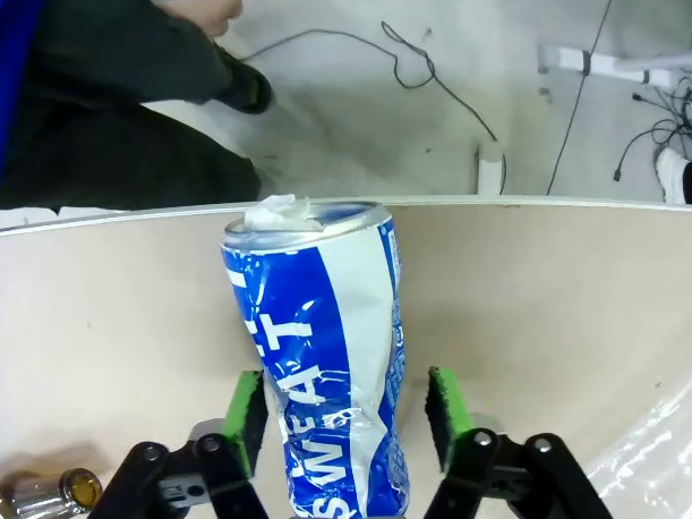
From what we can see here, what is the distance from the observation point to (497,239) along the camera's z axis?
151 mm

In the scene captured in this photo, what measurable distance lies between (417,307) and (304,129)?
32.65 inches

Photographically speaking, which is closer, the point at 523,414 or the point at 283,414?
the point at 283,414

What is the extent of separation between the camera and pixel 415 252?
153 mm

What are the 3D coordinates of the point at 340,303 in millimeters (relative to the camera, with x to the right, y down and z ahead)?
(-1, 12, 107)

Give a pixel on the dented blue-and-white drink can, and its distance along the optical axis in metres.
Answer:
[319,366], 0.113 metres

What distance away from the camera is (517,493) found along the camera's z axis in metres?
0.091

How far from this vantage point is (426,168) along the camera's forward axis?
3.061ft

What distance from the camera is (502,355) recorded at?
6.52 inches

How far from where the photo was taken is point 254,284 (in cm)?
10.8

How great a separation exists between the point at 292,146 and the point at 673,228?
861 mm

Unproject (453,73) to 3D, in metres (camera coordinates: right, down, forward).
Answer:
(0.253, -0.439, 0.870)

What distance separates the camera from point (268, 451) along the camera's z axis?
0.185 meters

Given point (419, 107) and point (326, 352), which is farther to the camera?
point (419, 107)

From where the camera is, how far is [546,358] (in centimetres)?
16.6

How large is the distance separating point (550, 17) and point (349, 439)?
1.096 meters

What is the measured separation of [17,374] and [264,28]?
904mm

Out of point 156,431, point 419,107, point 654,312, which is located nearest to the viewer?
point 654,312
